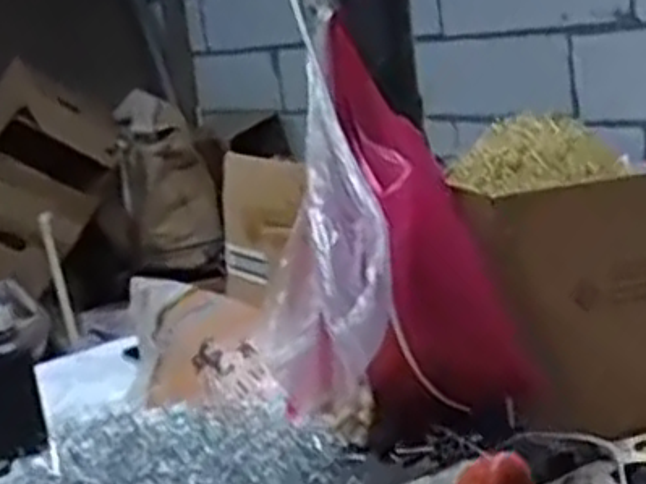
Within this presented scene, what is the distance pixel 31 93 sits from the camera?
2.685 m

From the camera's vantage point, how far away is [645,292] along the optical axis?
0.842 metres

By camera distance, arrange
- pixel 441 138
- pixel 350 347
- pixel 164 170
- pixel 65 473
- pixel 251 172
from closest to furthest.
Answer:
1. pixel 65 473
2. pixel 350 347
3. pixel 251 172
4. pixel 441 138
5. pixel 164 170

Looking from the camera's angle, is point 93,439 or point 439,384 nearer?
point 93,439

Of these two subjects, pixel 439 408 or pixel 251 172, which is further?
pixel 251 172

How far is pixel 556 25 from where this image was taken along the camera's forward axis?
7.122 ft

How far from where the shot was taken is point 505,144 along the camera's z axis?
1.231 metres

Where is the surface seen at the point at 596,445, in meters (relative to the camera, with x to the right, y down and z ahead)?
(0.239, 0.178, 0.822)

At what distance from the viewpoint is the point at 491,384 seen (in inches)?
31.57

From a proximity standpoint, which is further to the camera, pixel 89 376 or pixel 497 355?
pixel 89 376

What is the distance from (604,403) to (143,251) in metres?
2.214

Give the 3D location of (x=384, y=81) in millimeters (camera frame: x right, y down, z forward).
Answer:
(50, -130, 777)

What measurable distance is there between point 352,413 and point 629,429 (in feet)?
0.902

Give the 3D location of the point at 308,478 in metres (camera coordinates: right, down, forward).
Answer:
(-0.010, 0.166, 0.674)

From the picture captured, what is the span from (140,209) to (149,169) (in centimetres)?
12.3

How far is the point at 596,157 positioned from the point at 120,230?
6.450ft

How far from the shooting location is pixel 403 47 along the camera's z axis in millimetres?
804

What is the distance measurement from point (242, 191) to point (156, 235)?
1.776m

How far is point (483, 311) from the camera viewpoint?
78.1 cm

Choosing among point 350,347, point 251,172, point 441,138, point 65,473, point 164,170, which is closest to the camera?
point 65,473

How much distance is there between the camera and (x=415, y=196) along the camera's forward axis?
730 mm

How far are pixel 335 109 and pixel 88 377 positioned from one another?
2.102 ft

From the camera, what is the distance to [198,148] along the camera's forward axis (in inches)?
114.81
